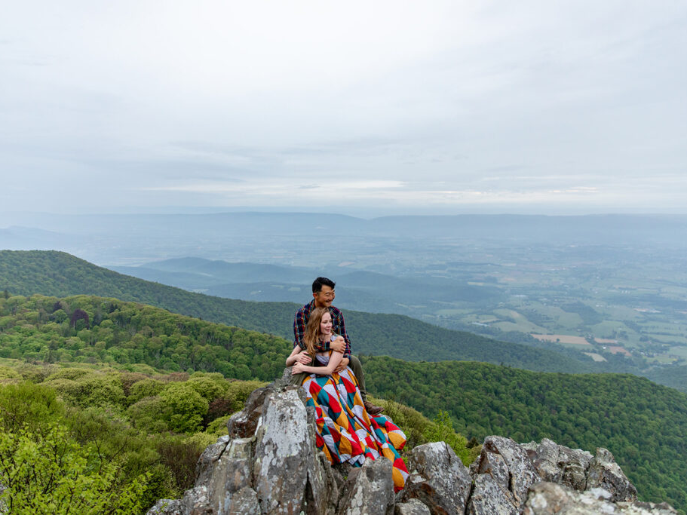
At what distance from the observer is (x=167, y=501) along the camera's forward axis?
31.8 ft

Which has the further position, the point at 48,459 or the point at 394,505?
the point at 48,459

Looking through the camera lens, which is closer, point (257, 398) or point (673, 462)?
point (257, 398)

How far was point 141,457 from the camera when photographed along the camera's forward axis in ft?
64.3

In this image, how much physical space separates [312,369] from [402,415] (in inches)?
1213

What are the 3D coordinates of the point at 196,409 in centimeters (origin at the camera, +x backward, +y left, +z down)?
(-3717, 1543, 1599)

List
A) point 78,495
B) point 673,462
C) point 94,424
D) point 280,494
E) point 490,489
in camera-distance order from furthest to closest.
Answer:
point 673,462 > point 94,424 > point 78,495 > point 490,489 > point 280,494

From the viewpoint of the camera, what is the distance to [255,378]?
74.6 meters

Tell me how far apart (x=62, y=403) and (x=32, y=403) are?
4050mm

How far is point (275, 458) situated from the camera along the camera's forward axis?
25.5 feet

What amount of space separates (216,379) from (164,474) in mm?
26643

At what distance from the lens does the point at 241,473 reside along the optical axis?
7951mm

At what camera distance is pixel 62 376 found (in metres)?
40.8

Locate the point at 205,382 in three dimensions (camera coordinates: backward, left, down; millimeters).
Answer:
(-40699, 15837, 14467)

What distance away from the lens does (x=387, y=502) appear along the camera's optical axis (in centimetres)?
799

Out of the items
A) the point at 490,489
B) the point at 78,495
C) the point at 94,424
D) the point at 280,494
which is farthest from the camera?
the point at 94,424

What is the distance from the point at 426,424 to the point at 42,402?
35565mm

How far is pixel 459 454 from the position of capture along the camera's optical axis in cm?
2836

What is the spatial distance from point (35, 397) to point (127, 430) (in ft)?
27.0

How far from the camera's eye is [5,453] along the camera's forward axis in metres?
12.0

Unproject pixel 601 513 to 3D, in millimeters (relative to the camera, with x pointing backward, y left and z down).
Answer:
(-3584, -2480, 2483)

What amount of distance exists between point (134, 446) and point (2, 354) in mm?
71374
